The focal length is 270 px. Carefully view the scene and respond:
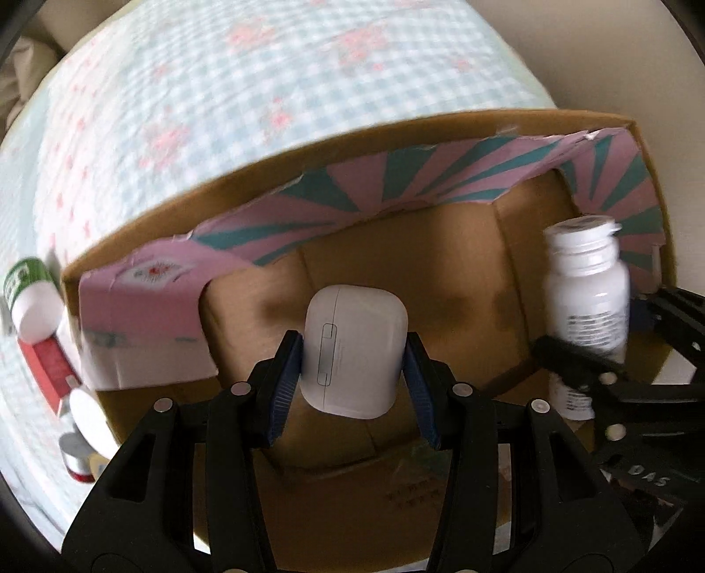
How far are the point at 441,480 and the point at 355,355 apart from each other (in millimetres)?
96

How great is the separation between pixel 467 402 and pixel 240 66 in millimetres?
256

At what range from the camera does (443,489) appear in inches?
4.11

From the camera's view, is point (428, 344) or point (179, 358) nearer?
point (179, 358)

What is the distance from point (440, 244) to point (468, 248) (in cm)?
2.1

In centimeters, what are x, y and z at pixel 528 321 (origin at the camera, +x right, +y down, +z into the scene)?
(12.9, 3.8, 16.9)

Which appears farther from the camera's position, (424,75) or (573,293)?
(424,75)

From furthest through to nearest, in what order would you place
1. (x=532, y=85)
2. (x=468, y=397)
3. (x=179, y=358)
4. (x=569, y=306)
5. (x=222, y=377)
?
(x=532, y=85) → (x=222, y=377) → (x=179, y=358) → (x=569, y=306) → (x=468, y=397)

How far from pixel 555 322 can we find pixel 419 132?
106 mm

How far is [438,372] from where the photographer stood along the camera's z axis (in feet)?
0.29

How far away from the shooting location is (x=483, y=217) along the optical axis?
0.17m

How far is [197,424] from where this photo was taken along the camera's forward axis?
63 millimetres

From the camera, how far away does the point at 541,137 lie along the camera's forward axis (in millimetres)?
81

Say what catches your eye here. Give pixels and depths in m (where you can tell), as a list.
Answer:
- red box [48, 365]
- white earbud case [354, 349]: 0.103 m
- small red tin [77, 463]
- bottle [587, 300]
- green-labelled jar [26, 290]
- checked bedcover [220, 110]: 0.158 m

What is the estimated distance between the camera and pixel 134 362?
8.4 centimetres

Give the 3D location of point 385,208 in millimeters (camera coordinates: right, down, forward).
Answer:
(17, -33, 141)

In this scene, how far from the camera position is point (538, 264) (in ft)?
0.56

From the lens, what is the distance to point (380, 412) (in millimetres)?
102
